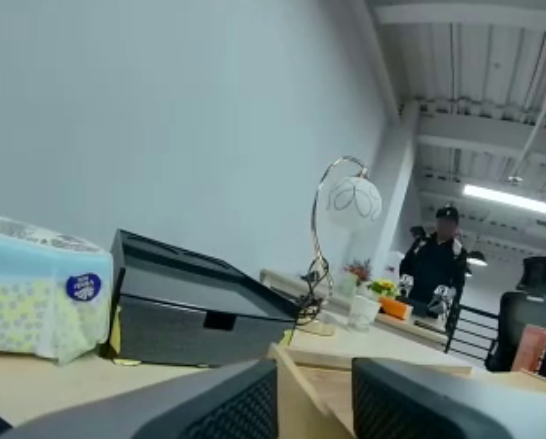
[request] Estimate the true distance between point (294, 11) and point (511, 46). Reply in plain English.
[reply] About 2.07 m apart.
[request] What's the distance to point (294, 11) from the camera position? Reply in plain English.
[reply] That's 1.24 m.
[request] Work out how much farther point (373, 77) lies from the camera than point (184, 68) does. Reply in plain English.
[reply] Roughly 1.30 m farther from the camera.
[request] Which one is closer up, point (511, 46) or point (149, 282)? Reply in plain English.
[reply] The nearer one is point (149, 282).
